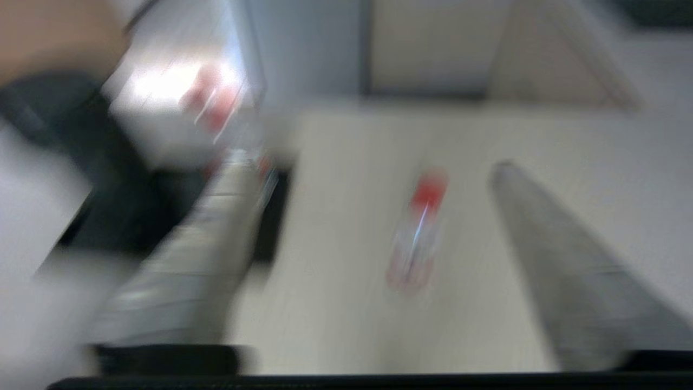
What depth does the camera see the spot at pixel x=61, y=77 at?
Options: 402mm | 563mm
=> 402mm
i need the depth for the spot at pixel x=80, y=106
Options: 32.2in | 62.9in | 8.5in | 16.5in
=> 16.5in
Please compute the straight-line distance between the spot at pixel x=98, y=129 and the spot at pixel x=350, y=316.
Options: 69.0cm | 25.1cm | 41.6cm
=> 41.6cm
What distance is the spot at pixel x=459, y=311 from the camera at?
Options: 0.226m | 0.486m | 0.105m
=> 0.486m
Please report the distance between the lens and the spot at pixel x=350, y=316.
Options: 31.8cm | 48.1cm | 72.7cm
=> 48.1cm
